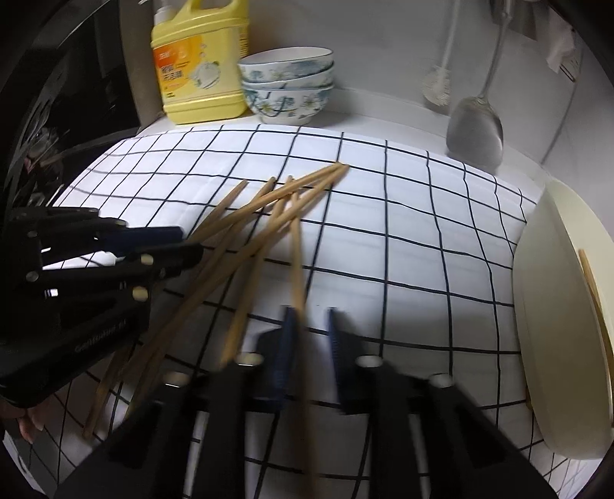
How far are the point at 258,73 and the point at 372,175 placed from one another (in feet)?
0.55

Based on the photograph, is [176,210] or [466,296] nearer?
[466,296]

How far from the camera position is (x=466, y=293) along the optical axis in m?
0.14

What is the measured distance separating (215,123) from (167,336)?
300 mm

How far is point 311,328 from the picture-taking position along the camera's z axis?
127 millimetres

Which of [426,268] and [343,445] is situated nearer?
[343,445]

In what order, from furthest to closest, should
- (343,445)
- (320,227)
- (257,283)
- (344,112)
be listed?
(344,112) → (320,227) → (257,283) → (343,445)

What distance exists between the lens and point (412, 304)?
0.14 metres

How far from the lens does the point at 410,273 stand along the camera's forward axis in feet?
0.49

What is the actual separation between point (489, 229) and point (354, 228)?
146mm

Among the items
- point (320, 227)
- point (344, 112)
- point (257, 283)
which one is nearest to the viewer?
point (257, 283)

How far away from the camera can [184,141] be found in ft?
0.75

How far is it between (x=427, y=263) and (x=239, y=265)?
13.0cm

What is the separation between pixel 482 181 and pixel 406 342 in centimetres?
21.5

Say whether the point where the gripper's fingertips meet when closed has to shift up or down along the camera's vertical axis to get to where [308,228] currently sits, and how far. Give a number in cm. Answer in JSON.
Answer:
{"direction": "up", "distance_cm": 6.0}

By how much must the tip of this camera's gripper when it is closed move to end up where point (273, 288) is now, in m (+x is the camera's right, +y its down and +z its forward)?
(-0.022, -0.020, 0.010)

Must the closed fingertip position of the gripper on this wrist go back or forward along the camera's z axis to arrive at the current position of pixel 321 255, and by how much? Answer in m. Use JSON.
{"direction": "forward", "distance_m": 0.025}

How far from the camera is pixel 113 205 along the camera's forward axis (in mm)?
178

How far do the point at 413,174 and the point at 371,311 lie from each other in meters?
0.15

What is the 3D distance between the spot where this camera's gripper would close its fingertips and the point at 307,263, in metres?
0.04

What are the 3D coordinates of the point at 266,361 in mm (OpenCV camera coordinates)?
(-15, 37, 81)

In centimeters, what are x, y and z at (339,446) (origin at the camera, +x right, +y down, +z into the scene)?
(1.6, 9.1, 9.0)

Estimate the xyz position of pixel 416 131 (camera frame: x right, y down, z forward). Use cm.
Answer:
(17.1, -20.5, 30.0)

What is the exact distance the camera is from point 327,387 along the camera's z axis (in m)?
0.11

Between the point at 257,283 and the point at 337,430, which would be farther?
the point at 257,283

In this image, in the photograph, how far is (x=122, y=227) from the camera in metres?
0.11

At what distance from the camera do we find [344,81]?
0.28m
